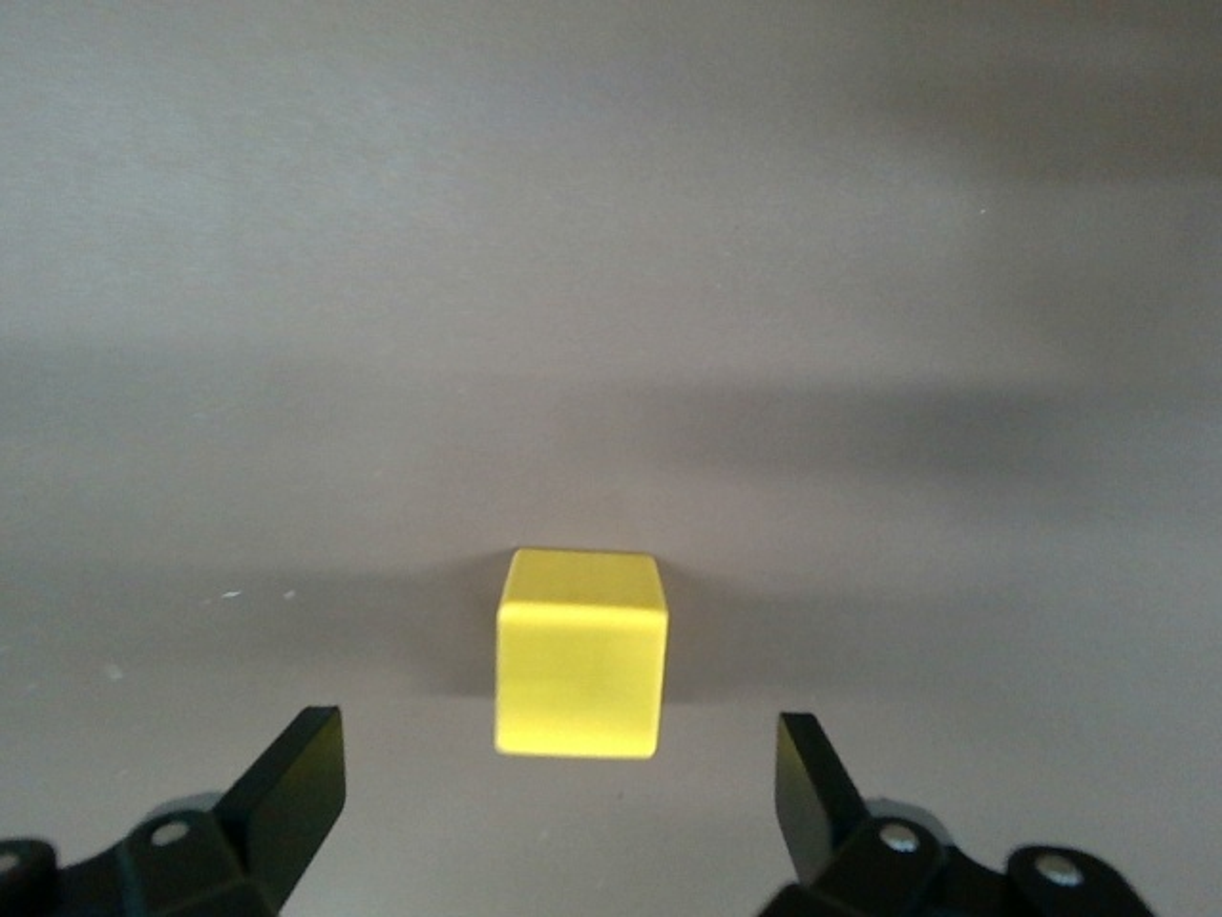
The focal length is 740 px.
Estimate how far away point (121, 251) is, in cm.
23.5
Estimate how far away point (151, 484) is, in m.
0.25
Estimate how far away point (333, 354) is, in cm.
24.6
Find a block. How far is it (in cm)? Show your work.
Position in the image: (577, 652)
Edge pixels: (576, 758), (585, 552)
Size in the image = sqrt((585 - 576)^2 + (758 - 552)^2) = 206 px
Physical size: about 6.8 cm
Distance from the camera = focal length * physical size / size in the image = 740 * 6.8 / 206 = 24.4 cm
